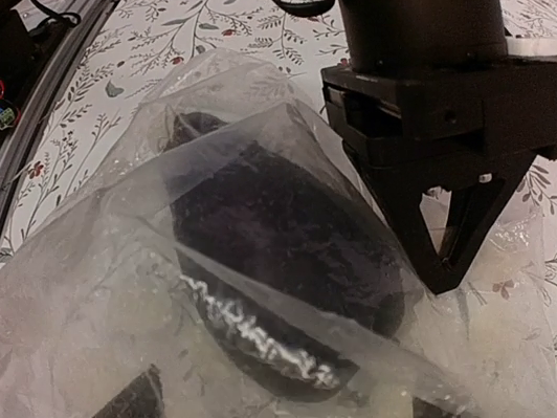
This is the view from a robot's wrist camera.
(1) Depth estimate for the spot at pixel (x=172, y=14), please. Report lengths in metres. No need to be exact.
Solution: The distance between the lens and the spot at pixel (x=172, y=14) is 0.33 metres.
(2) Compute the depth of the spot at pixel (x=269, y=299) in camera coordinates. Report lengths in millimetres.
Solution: The camera sees the spot at pixel (x=269, y=299) at a depth of 136 millimetres.
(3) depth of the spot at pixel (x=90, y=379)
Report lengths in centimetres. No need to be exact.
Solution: The spot at pixel (x=90, y=379) lies at roughly 14 centimetres from the camera.
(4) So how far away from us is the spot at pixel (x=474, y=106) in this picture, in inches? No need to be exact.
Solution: The z-distance from the camera to the spot at pixel (x=474, y=106) is 3 inches.
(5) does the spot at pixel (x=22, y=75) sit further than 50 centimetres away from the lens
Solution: No.
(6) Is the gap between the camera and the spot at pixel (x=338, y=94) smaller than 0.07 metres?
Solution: No.
